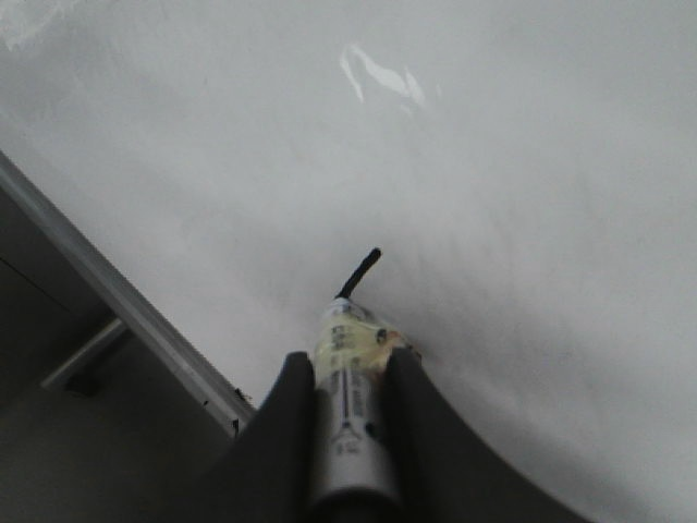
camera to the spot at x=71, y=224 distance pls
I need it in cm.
30.1cm
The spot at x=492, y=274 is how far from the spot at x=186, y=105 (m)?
0.149m
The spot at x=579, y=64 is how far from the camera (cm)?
14.4cm
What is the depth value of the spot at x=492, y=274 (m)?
0.166m
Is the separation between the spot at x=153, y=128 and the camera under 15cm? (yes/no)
no
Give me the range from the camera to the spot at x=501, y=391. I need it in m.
0.170m
